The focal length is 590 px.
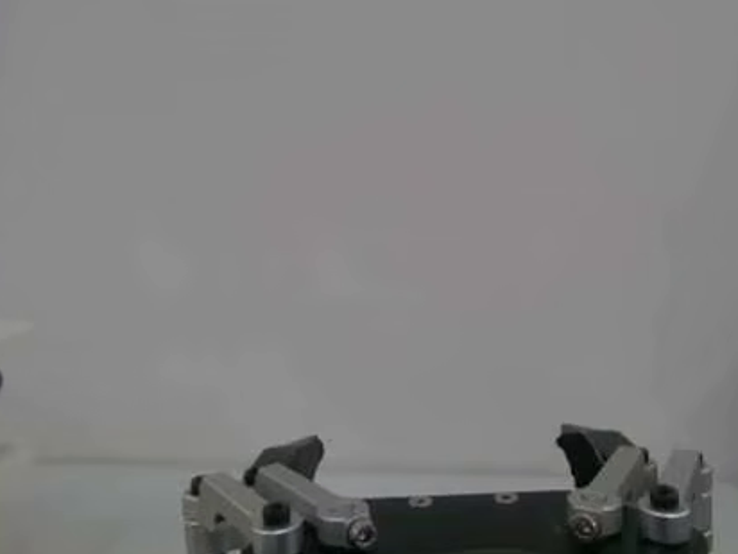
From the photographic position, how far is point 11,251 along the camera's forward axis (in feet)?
1.880

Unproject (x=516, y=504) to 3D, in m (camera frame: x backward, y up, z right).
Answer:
(-0.154, -0.061, 0.040)

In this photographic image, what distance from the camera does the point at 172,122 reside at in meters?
0.543

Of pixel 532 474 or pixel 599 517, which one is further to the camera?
pixel 532 474

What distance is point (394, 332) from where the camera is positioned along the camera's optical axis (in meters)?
0.544

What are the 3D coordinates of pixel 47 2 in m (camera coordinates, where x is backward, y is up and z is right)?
(-0.546, 0.239, -0.280)

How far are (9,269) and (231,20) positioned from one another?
309 mm

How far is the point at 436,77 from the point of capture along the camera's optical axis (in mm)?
509

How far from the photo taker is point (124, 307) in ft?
1.876

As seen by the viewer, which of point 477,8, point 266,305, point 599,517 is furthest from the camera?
point 266,305

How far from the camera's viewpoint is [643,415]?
1.726ft

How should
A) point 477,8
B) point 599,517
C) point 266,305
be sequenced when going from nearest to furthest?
1. point 599,517
2. point 477,8
3. point 266,305

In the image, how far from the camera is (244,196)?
54.3 cm

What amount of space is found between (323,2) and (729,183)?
381 millimetres

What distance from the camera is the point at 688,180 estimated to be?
0.492 meters

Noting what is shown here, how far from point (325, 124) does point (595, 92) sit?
233 mm

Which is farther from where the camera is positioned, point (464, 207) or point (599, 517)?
point (464, 207)

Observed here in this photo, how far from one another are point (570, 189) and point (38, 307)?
50.4cm

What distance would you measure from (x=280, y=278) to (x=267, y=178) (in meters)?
0.090

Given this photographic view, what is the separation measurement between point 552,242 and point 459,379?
15.0 centimetres

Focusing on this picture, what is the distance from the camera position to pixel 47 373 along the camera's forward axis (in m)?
0.589

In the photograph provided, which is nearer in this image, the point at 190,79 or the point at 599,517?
the point at 599,517

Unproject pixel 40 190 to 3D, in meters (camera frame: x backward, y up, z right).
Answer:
(-0.564, 0.078, -0.299)
